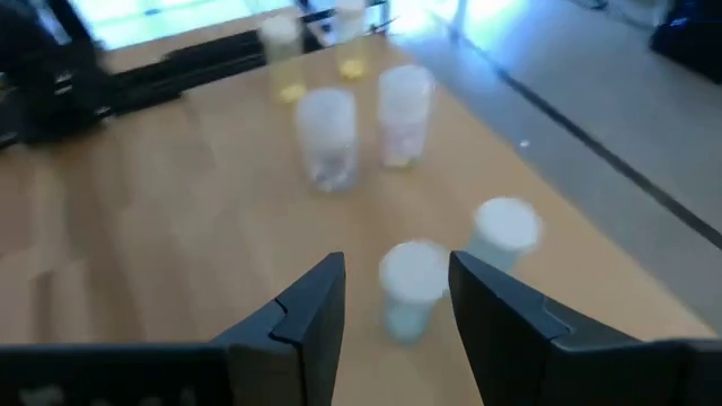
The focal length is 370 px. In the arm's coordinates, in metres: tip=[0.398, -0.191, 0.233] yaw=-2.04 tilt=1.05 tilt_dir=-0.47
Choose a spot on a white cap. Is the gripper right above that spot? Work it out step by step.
White cap: pixel (414, 264)
Going straight down, the gripper lands at: (389, 360)
Error right in the picture: about 0.007 m
Error up in the picture: about 0.017 m
Picture right, in the arm's axes = (cos(yaw), sin(yaw)) = (cos(-2.04), sin(-2.04)) = (-0.452, -0.892)
Picture up, in the arm's axes = (-sin(yaw), cos(yaw)) = (0.892, -0.452)
Move = error right * picture right + error up * picture up = 0.007 * (-0.452, -0.892) + 0.017 * (0.892, -0.452) = (0.012, -0.014) m
Goal = tip + move = (0.398, -0.191) + (0.012, -0.014) = (0.410, -0.205) m
Distance to move = sqrt(0.012^2 + (-0.014)^2) = 0.018 m
Lined up (within 0.02 m)? 0.018 < 0.02, so yes
